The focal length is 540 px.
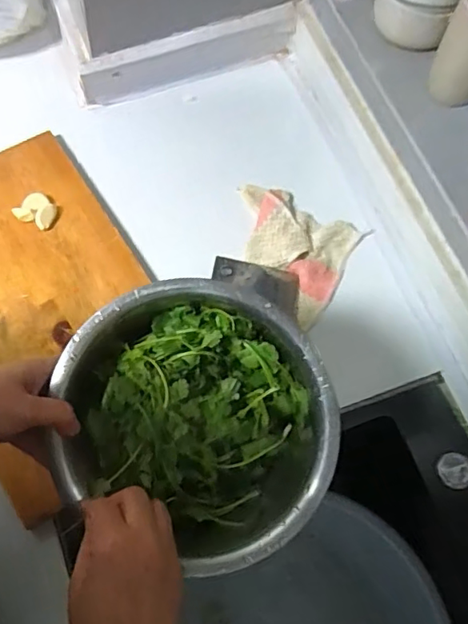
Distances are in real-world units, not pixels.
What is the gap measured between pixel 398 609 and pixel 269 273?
43.9 cm

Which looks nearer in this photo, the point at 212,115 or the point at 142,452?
the point at 142,452

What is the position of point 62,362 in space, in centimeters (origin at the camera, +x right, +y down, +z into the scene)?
(-13.1, 3.9, 39.7)

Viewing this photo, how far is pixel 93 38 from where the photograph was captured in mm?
671

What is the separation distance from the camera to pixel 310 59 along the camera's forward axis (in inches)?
29.73

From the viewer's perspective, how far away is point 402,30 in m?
0.655

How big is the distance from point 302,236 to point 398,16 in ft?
0.815

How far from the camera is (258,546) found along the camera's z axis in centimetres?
39.0

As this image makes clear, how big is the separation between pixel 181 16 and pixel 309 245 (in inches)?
12.53

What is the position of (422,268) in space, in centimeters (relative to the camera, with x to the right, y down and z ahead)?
(21.5, -4.7, 68.2)

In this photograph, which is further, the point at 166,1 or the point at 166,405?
the point at 166,1

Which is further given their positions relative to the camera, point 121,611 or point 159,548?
point 159,548

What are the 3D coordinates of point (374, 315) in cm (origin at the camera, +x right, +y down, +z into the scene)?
(16.0, 0.8, 67.1)

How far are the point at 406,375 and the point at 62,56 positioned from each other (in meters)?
0.599

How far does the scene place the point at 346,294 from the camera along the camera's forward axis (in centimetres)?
68.4

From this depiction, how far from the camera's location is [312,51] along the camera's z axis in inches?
29.58

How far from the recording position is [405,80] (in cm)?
67.9

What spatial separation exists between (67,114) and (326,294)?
44.4 centimetres

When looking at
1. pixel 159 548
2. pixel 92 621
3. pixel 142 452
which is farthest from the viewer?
pixel 142 452

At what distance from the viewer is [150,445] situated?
41.3 cm

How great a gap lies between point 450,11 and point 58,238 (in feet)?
1.553

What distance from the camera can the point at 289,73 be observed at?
0.790m

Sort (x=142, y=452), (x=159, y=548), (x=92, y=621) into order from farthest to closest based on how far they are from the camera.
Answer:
(x=142, y=452) → (x=159, y=548) → (x=92, y=621)
